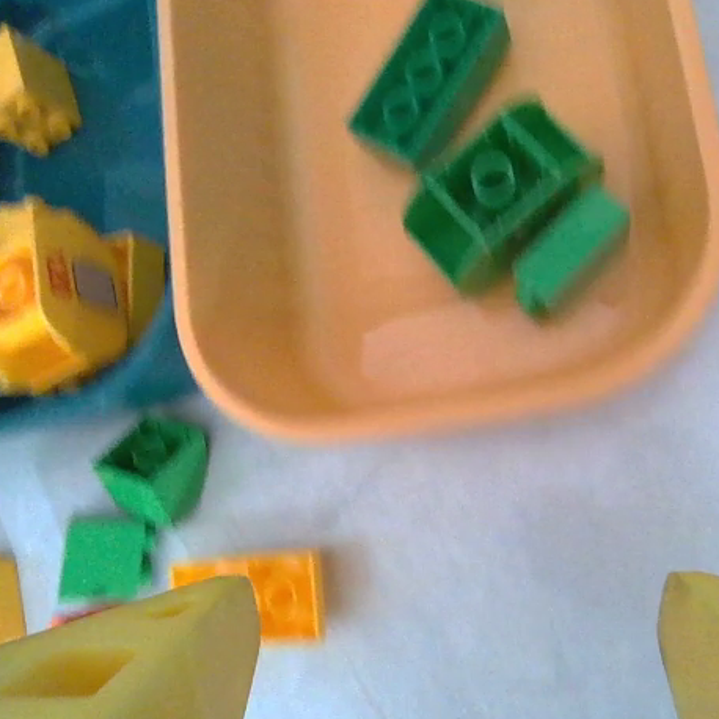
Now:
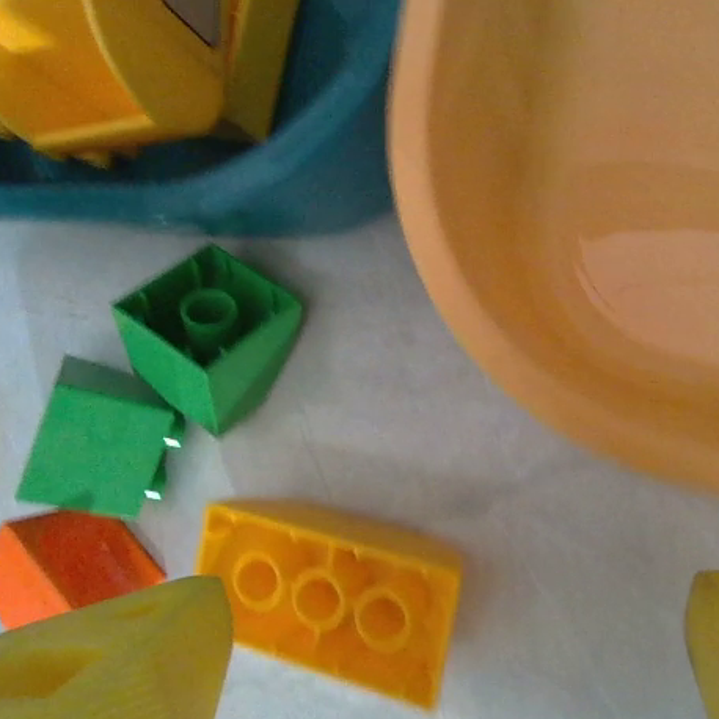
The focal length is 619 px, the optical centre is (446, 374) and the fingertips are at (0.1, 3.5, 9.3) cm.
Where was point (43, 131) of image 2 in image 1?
[33, 378]
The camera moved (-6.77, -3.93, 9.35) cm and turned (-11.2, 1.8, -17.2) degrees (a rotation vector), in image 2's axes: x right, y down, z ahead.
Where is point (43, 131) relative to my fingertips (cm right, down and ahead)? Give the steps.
Same point in image 1: (33, 378)
Lens distortion: small, but the point shifts too little to triangulate reliably
Depth by eye ≈ 12.1 cm
Right of the camera = (x - centre x) × depth / focal length = (43 - 446) × 12.1 / 619 = -7.9 cm
Down from the camera = (y - centre y) × depth / focal length = (131 - 374) × 12.1 / 619 = -4.8 cm
Offset = (right, down, depth) - fingertips = (-7.9, -4.8, 12.1) - (0.1, 3.5, 9.3) = (-8.0, -8.3, 2.8) cm
Between the fingers? no
